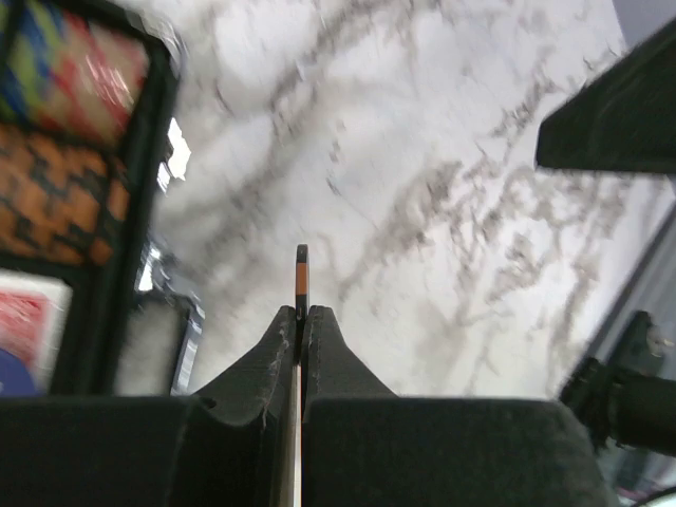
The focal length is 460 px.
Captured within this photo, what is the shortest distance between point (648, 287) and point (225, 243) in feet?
1.472

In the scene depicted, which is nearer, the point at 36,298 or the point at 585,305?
the point at 36,298

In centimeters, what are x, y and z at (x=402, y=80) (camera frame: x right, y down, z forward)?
(4.1, -10.9, 29.2)

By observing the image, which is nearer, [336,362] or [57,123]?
[336,362]

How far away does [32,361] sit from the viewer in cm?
15.3

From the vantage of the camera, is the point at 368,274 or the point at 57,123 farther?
the point at 368,274

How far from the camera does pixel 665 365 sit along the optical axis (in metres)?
0.478

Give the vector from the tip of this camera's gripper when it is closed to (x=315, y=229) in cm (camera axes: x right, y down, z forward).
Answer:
(-0.3, -3.3, 10.2)

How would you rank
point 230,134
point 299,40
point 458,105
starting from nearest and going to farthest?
1. point 230,134
2. point 299,40
3. point 458,105

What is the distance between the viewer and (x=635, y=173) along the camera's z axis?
0.339 feet

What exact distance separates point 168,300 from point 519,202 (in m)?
0.271

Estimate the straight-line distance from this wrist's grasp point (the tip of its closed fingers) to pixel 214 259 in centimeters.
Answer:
8.7

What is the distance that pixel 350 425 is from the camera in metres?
0.033

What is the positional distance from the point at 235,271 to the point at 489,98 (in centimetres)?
23.5

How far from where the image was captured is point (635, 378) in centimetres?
40.0

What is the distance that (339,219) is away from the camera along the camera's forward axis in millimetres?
260

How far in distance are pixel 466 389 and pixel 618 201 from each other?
0.268 metres

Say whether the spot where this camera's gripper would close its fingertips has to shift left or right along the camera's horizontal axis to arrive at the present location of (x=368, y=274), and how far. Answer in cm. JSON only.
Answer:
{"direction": "right", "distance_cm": 2.8}

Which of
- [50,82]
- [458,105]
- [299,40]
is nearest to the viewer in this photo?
[50,82]

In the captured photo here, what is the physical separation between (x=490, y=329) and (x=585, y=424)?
0.145 meters

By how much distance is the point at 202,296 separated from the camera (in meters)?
0.214

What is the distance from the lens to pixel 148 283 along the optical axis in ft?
0.551

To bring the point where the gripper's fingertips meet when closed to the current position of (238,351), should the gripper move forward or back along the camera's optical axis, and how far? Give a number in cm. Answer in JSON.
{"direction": "forward", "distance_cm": 7.4}

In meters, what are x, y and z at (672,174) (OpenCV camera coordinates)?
(0.073, -0.017, 0.100)

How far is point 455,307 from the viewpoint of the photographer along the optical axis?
1.020ft

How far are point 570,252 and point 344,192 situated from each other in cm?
23.8

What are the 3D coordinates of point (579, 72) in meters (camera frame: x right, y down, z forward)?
(0.217, -0.163, 0.414)
